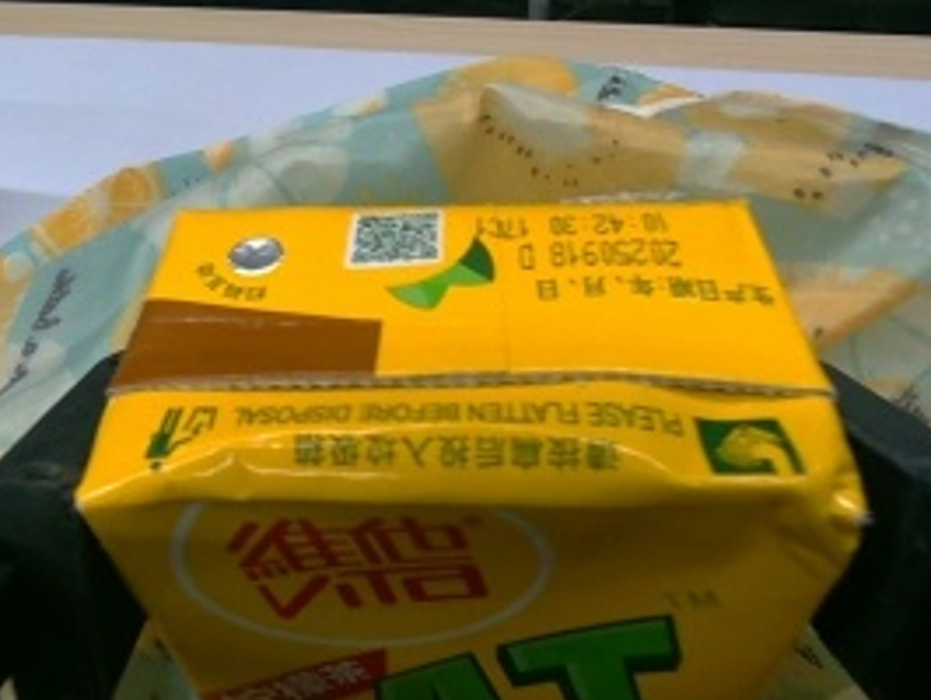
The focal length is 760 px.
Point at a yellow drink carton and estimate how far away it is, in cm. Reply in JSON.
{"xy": [470, 498], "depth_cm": 5.4}
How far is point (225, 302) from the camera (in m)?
0.07
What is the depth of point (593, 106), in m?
0.13
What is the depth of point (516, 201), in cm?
13.8
